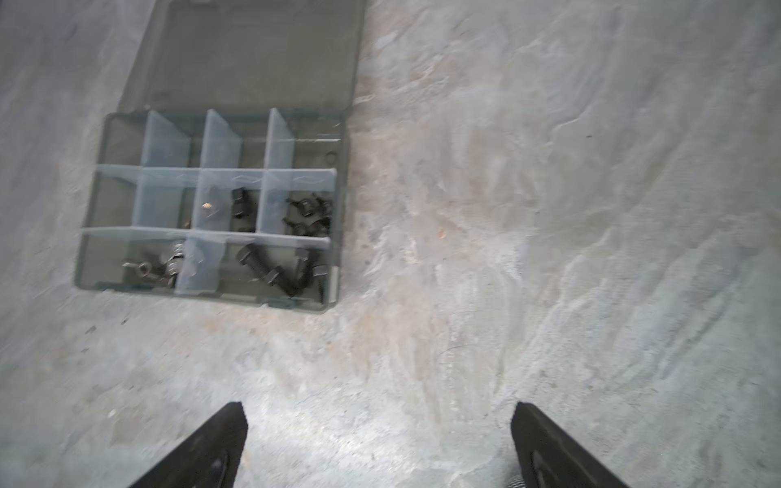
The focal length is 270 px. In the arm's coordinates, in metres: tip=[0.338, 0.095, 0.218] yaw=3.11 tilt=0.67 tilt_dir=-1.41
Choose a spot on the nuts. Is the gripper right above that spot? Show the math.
Nuts: pixel (147, 271)
Spot straight below the gripper: (403, 349)
Error right in the picture ≈ -0.313 m
Error up in the picture ≈ 0.086 m
Picture right, in the arm's axes = (cos(yaw), sin(yaw)) = (cos(3.11), sin(3.11)) = (-1.000, 0.032)
Picture up, in the arm's axes = (-sin(yaw), cos(yaw)) = (-0.032, -1.000)
Move = error right · picture right + error up · picture up = -0.313 · (-1.000, 0.032) + 0.086 · (-0.032, -1.000) = (0.310, -0.096) m
Goal = tip + move = (0.338, 0.095) + (0.310, -0.096) = (0.648, -0.001) m
Distance to move = √(0.310² + (-0.096)²) = 0.325 m
Lined up (within 0.02 m)? 0.325 ≥ 0.02, so no
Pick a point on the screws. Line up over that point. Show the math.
Screws: pixel (256, 261)
Spot straight below the gripper: (403, 349)
Error right in the picture ≈ -0.164 m
Error up in the picture ≈ 0.091 m
Picture right, in the arm's axes = (cos(yaw), sin(yaw)) = (cos(3.11), sin(3.11)) = (-1.000, 0.032)
Picture up, in the arm's axes = (-sin(yaw), cos(yaw)) = (-0.032, -1.000)
Move = error right · picture right + error up · picture up = -0.164 · (-1.000, 0.032) + 0.091 · (-0.032, -1.000) = (0.161, -0.096) m
Goal = tip + move = (0.338, 0.095) + (0.161, -0.096) = (0.499, -0.001) m
Distance to move = √(0.161² + (-0.096)²) = 0.187 m
Lined up already (within 0.02 m)? 0.187 ≥ 0.02, so no
